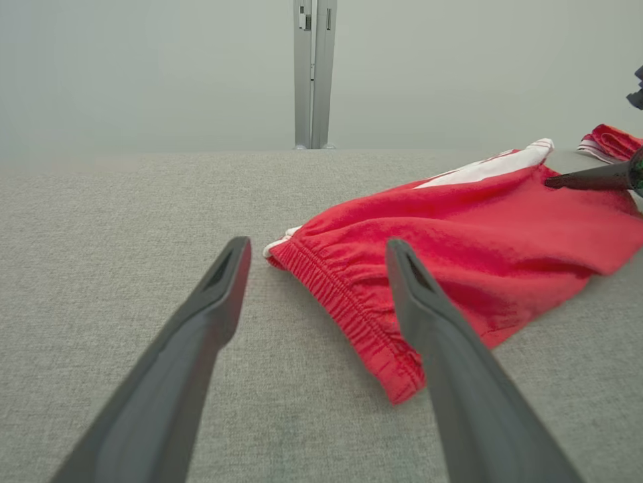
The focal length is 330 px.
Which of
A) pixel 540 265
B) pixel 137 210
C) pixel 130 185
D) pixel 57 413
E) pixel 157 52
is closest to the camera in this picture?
pixel 57 413

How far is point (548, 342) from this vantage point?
0.197m

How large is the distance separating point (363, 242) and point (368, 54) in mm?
572

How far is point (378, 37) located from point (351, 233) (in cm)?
57.4

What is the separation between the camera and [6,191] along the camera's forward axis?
12.26 inches

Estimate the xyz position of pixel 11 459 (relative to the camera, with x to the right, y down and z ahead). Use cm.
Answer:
(-14.2, 10.1, 13.8)

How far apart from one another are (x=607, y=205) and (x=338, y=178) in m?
0.241

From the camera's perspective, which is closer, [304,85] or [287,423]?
[287,423]

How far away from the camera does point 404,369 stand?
0.534 feet

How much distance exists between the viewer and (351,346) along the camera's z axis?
0.188 meters

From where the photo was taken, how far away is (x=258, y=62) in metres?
0.613

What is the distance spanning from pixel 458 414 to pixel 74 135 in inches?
32.85

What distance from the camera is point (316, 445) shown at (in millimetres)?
152

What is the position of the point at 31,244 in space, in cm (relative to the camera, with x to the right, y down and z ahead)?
(-22.9, 0.3, 24.3)

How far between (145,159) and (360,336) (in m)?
0.341

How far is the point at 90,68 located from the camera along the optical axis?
57.4 centimetres

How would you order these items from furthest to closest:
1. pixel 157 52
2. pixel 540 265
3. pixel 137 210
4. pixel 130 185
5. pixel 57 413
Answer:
pixel 157 52 > pixel 130 185 > pixel 137 210 > pixel 540 265 > pixel 57 413

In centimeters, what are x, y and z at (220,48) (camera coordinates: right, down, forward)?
(-19.0, -36.3, 58.8)

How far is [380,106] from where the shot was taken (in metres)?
0.702

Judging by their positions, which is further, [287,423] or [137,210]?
[137,210]

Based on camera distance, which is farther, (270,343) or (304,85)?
(304,85)

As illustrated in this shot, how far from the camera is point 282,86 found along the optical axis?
646mm

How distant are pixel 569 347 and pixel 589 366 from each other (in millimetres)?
13
